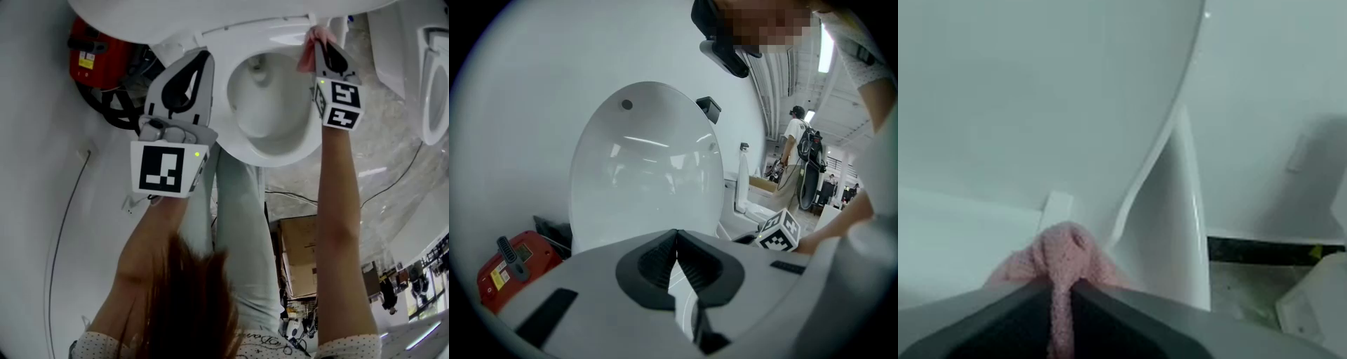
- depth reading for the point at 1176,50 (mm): 121
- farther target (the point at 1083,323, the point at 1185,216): point at 1185,216
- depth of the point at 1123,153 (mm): 144
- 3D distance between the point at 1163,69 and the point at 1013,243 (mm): 119
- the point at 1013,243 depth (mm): 130
